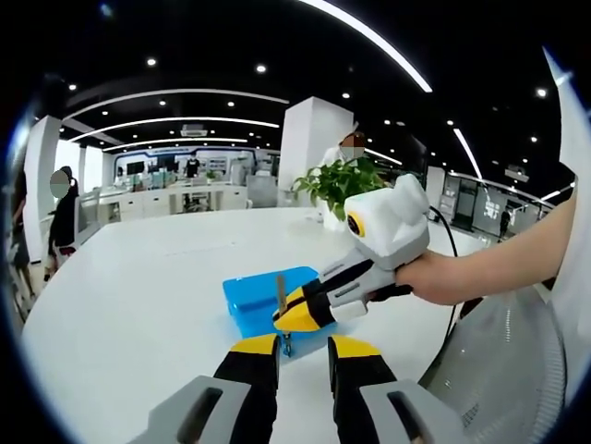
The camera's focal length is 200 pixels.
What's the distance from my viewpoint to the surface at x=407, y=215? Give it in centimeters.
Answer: about 15.1 cm
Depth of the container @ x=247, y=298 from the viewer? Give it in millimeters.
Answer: about 313 mm
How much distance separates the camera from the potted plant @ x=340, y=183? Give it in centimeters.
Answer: about 70.8 cm
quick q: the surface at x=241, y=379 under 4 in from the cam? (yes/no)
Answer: yes
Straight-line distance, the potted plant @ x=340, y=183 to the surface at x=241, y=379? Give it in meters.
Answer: about 0.722 m
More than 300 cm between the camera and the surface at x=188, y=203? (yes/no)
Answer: yes
